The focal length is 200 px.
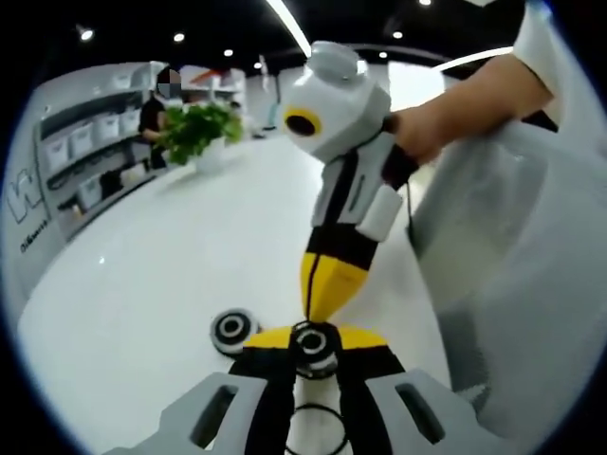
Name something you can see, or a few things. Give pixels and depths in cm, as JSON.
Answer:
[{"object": "wheel", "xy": [315, 348], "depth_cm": 11.9}]

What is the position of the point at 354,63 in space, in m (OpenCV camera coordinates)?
(0.029, -0.112, 0.095)

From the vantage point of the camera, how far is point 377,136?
0.387 feet

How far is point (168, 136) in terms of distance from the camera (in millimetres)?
542

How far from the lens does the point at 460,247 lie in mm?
181

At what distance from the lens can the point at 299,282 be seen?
0.655ft

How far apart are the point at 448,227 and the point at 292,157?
628mm

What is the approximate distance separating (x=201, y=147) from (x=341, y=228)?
0.707 metres

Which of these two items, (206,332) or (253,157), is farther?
(253,157)

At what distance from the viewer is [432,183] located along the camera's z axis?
232 millimetres

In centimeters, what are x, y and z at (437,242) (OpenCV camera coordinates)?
(15.9, 1.1, 21.7)

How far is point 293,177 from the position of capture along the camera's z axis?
0.498 meters

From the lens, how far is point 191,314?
168mm

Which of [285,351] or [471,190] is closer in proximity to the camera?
[285,351]

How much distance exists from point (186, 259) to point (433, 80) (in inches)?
235.83

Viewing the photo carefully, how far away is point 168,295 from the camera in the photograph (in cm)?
19.0

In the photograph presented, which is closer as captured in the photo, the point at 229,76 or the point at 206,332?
the point at 206,332

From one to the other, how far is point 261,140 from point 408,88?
4.529 meters
